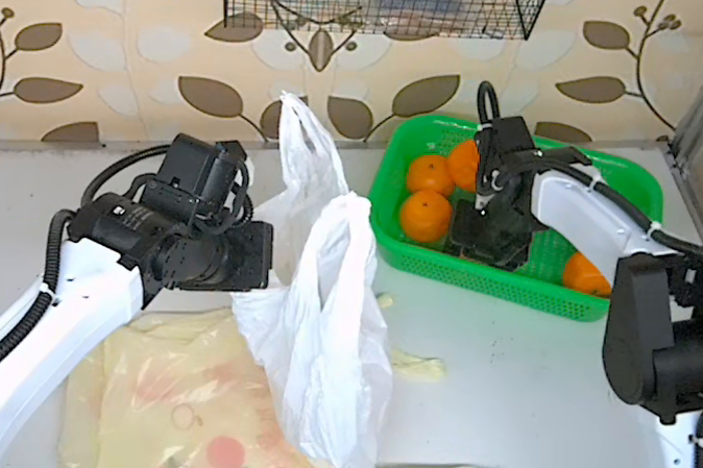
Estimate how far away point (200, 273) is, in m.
0.676
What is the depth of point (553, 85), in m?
1.173
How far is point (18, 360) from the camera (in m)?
0.484
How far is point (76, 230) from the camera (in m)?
0.566
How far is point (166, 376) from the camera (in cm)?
94.8
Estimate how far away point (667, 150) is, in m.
1.247
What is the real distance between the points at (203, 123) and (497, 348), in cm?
56.5
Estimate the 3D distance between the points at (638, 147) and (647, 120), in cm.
4.6
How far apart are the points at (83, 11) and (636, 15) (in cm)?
77.7
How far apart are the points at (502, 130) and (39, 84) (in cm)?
68.8
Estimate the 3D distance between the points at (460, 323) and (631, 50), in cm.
48.6
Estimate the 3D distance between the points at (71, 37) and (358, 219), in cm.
63.2
